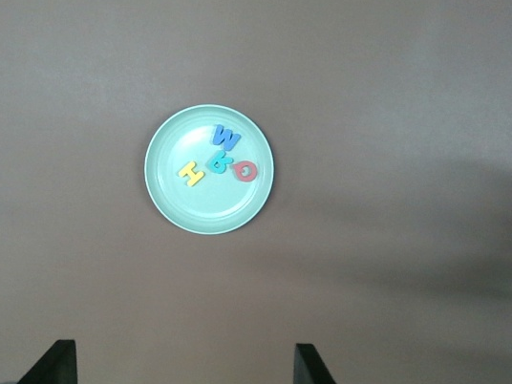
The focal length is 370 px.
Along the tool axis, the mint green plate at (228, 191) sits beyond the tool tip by 439mm.
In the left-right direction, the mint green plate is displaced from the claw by 41mm right.
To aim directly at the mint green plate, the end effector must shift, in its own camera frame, up.
